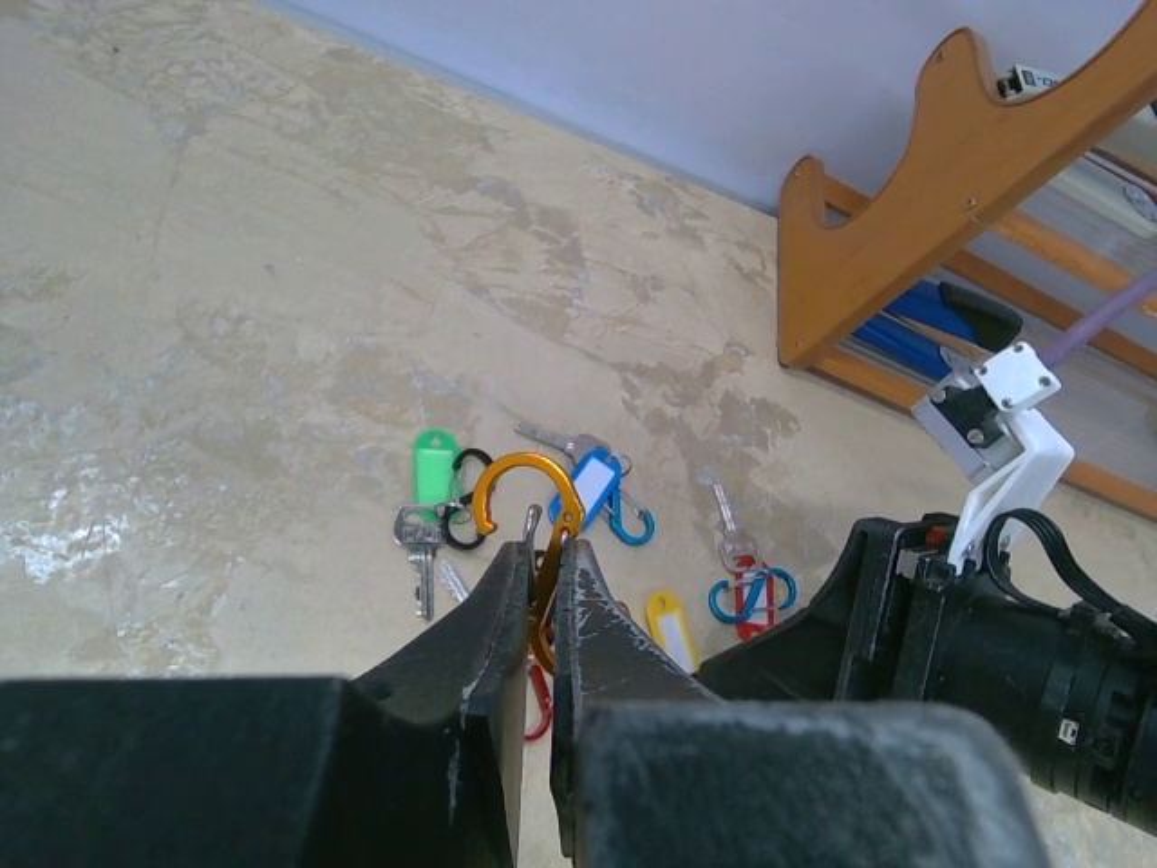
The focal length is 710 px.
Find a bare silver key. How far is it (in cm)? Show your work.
Pixel: (420, 537)
Edge pixels: (418, 507), (418, 613)
Apparent size = 613 - 507 = 106 px
Real size: about 4.8 cm
Depth = focal length * real size / apparent size = 710 * 4.8 / 106 = 32.2 cm
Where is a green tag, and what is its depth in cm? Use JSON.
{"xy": [436, 447], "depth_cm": 33.9}
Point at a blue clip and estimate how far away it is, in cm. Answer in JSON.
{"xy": [785, 577], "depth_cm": 38.1}
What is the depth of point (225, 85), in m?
0.384
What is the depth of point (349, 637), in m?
0.289
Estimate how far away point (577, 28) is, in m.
0.463
